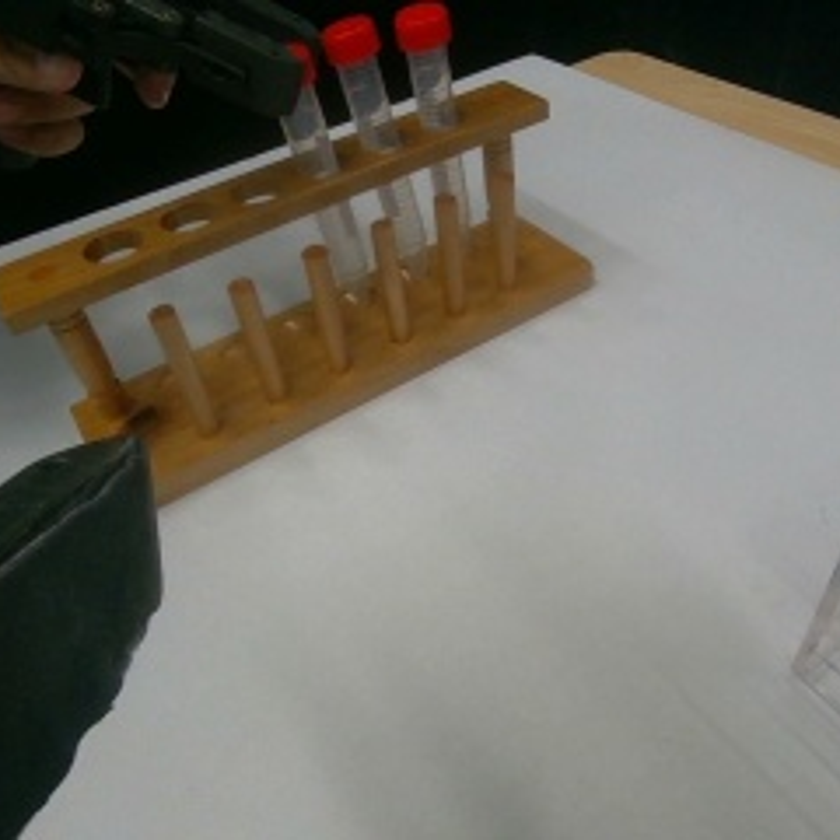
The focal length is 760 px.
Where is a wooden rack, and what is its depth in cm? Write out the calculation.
Location: (236, 393)
Edge pixels: (81, 384), (520, 219)
Size in the image = sqrt((520 - 81)^2 + (384 - 219)^2) = 469 px
Physical size ≈ 19.6 cm
Distance = focal length * physical size / size in the image = 760 * 19.6 / 469 = 31.8 cm
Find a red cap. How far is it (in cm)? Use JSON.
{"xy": [421, 40], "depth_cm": 29.8}
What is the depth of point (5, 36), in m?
0.262
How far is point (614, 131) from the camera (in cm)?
50.0
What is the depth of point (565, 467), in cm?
29.7
